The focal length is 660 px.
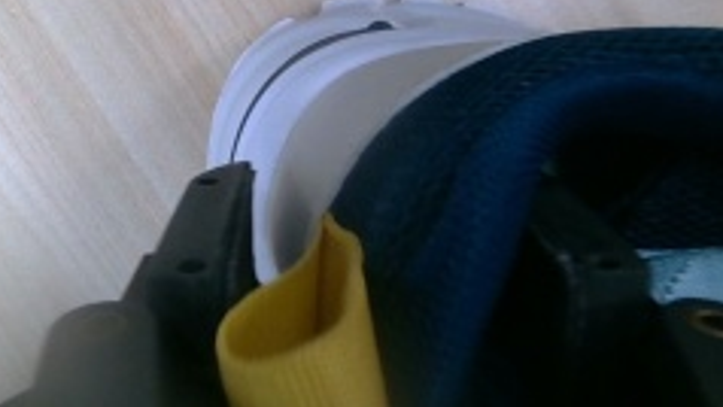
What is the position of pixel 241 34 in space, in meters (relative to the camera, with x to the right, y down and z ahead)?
(-0.029, -0.040, 0.155)

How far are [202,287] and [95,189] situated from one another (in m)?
0.103

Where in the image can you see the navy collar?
(651, 116)

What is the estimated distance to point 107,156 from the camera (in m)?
0.160

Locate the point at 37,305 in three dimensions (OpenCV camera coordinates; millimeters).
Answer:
(-86, 27, 170)

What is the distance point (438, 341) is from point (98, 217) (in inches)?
4.63

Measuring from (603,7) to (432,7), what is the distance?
40mm

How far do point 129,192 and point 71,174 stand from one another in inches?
0.60

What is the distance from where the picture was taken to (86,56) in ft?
0.506

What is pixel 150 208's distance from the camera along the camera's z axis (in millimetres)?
164

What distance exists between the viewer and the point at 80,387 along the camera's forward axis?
60mm

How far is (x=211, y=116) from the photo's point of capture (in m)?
0.159

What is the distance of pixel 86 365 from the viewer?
0.063 meters

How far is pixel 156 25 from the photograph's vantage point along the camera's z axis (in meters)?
0.153

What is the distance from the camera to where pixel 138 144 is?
0.525 ft
